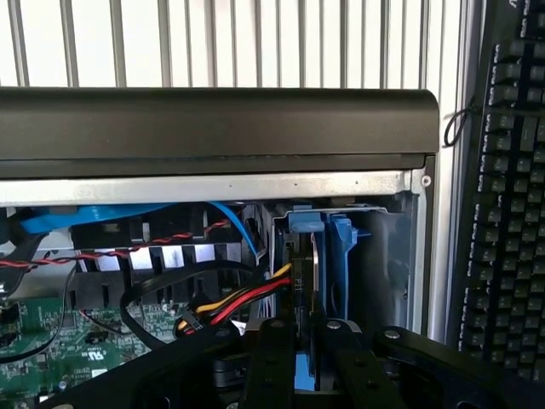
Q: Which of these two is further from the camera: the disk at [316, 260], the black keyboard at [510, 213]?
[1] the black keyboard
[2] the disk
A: [1]
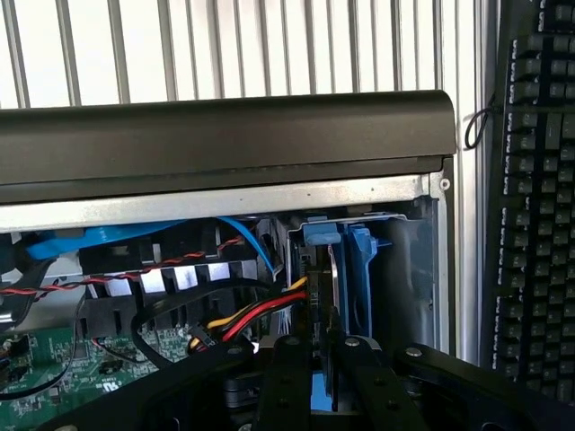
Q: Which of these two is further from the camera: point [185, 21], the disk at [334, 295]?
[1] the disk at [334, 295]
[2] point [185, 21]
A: [2]
